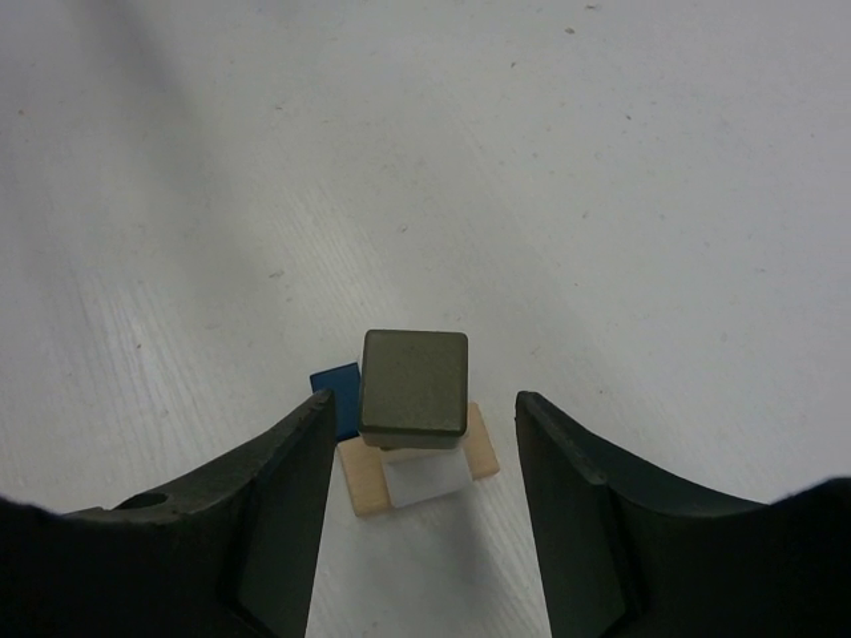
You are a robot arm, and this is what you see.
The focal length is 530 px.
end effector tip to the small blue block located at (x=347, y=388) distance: 0.072 m
